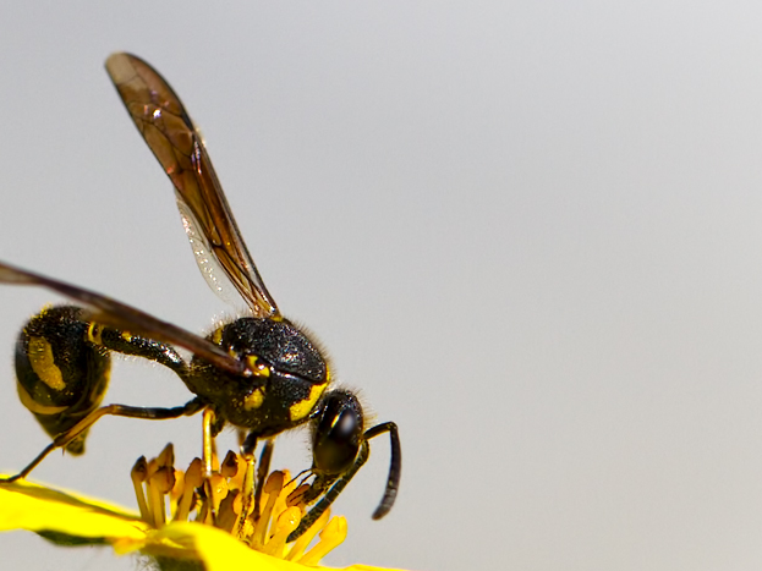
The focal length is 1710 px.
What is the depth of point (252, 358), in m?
0.06
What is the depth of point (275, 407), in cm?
5.8
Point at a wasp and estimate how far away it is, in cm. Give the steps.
Pixel: (220, 361)
Edges: (107, 60), (374, 515)
Apparent size = sqrt((374 - 107)^2 + (515 - 60)^2) = 528 px
Real size ≈ 1.8 cm
Depth = focal length * real size / apparent size = 1710 * 1.8 / 528 = 5.8 cm
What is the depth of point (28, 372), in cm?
5.9
